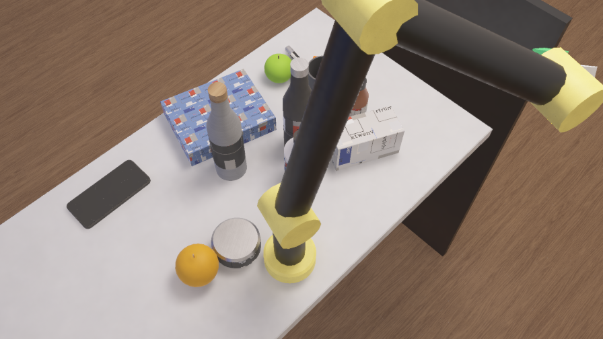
Prompt: For this image, is the phone seen at <108, 194> less than 60 cm away from the camera?
(1) No
(2) Yes
Response: 1

Prompt: need distance the phone seen at <108, 194> to the box seen at <368, 138>
(1) 76 cm
(2) 49 cm
Response: 2

Prompt: Estimate the camera's range to the box seen at <368, 138>.
(1) 104 cm
(2) 653 cm
(3) 354 cm
(4) 192 cm
Response: 1

Prompt: Between the point at <153, 176> and the point at <160, 298>, what's the distance?
(1) 11 cm
(2) 25 cm
(3) 54 cm
Response: 2

Prompt: Q: distance between the can seen at <236, 243> and the point at <180, 129>?
(1) 27 cm
(2) 13 cm
Response: 1

